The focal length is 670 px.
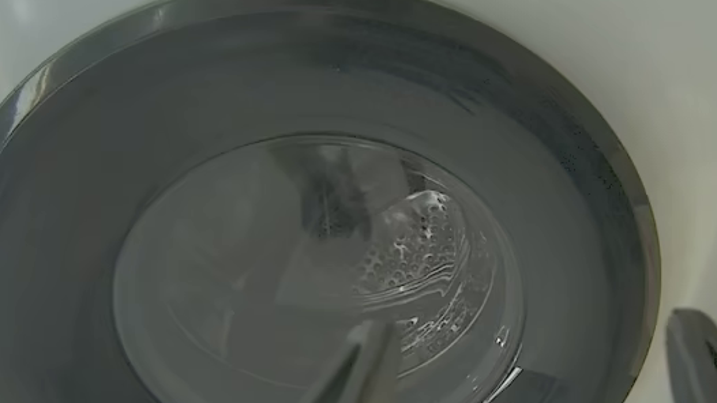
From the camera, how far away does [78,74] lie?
1.314 ft

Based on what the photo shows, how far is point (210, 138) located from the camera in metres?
0.448

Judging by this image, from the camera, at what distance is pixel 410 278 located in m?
0.566

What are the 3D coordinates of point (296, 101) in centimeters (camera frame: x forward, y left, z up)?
(43.2, 3.5, 5.9)

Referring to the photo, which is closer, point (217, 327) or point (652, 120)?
point (652, 120)

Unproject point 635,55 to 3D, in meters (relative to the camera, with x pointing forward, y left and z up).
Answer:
(0.425, -0.179, 0.098)

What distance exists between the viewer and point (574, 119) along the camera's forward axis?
400 millimetres

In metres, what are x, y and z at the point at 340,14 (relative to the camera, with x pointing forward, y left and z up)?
(0.381, 0.008, 0.099)

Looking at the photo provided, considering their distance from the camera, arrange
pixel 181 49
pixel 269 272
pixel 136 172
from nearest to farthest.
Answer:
pixel 181 49 → pixel 136 172 → pixel 269 272

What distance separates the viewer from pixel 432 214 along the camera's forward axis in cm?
53.9

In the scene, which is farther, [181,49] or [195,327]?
[195,327]

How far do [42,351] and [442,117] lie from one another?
299 mm

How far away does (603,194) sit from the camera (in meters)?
0.426

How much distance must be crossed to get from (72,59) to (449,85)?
0.642ft

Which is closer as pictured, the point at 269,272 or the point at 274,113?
the point at 274,113

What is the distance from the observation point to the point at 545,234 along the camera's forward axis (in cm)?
46.2

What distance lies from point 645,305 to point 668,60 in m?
0.178

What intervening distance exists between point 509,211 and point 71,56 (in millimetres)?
267

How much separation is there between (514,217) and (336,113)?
138mm

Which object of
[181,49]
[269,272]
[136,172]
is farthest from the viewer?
[269,272]

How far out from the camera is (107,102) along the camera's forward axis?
16.37 inches

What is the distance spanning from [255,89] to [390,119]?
3.10 inches

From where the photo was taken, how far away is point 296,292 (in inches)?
22.31
